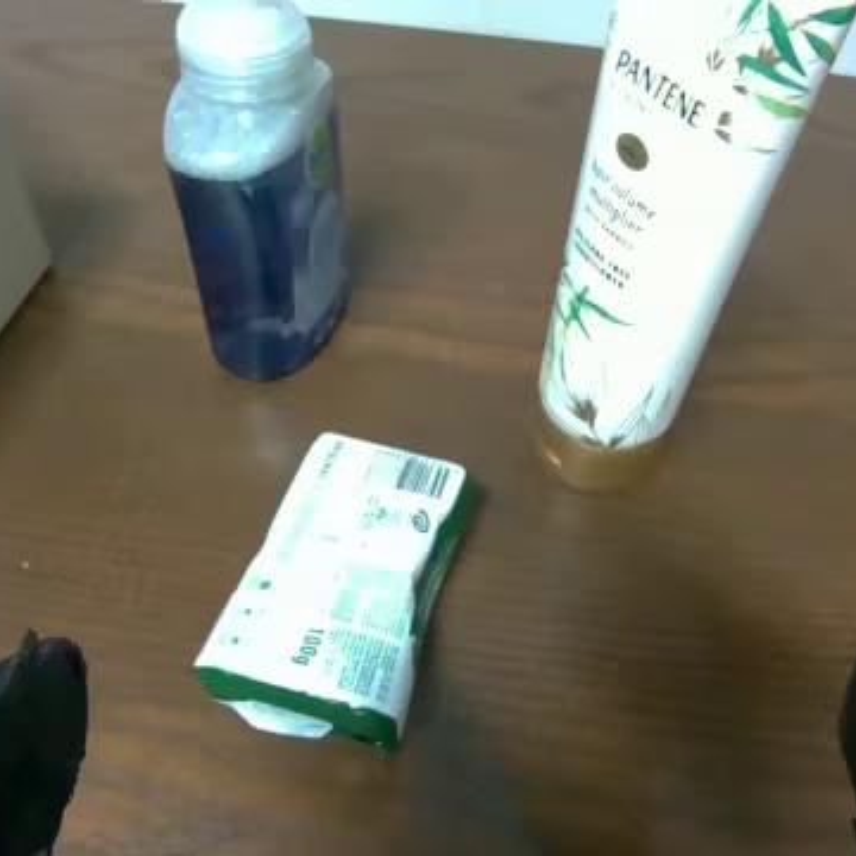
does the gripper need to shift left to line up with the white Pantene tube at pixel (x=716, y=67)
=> No
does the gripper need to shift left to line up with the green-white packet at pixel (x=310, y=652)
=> Yes
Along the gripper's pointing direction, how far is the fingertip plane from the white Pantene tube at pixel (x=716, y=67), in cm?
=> 11 centimetres
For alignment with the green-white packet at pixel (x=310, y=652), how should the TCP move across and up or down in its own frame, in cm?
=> Left 4 centimetres, down 6 centimetres
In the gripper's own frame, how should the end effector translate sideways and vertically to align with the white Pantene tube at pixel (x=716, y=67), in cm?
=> Right 5 centimetres, up 7 centimetres
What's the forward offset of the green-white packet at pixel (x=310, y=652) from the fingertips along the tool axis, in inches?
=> 3 inches
